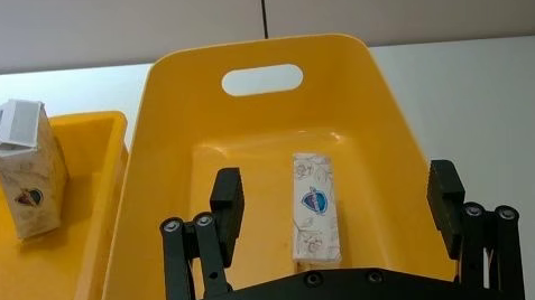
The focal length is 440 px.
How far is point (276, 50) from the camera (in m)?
0.433
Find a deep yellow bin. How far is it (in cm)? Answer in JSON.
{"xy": [30, 292], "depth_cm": 34.9}
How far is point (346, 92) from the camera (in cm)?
46.5
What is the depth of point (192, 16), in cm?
57.9
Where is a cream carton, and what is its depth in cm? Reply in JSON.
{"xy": [22, 149], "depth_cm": 33.5}
